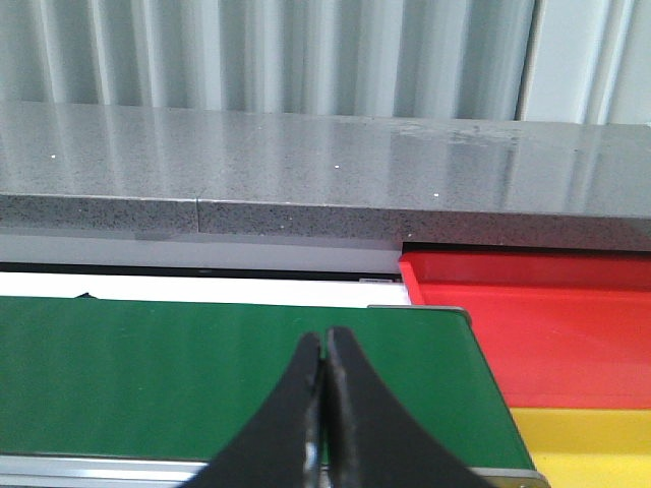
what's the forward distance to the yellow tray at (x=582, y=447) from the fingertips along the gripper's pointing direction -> The approach-axis offset between the TCP and the yellow tray is 0.172 m.
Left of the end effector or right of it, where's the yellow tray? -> Aligning the TCP with the yellow tray requires a shift to the right.
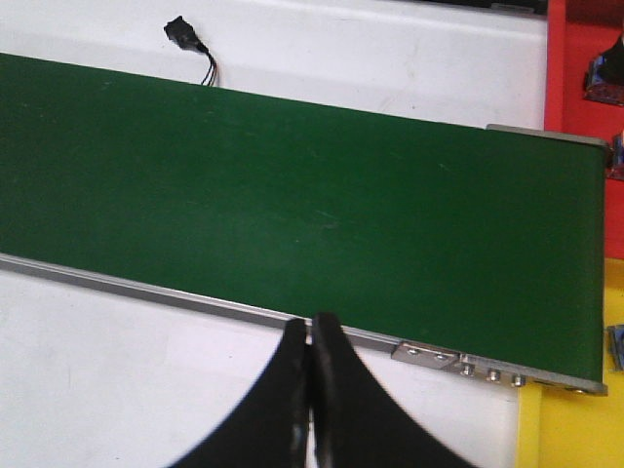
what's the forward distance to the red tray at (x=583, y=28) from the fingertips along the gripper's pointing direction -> The approach-axis offset between the TCP and the red tray is 0.369 m.
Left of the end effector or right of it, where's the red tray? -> Aligning the TCP with the red tray requires a shift to the right.
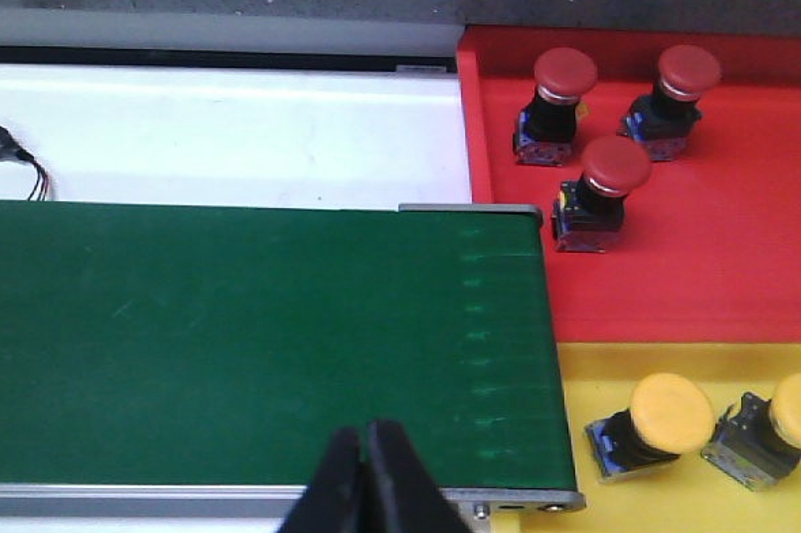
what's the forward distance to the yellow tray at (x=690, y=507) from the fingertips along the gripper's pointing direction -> The approach-axis offset between the TCP and the yellow tray at (x=690, y=507) is 0.201 m.
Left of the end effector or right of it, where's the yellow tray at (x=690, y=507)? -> Aligning the TCP with the yellow tray at (x=690, y=507) requires a shift to the right.
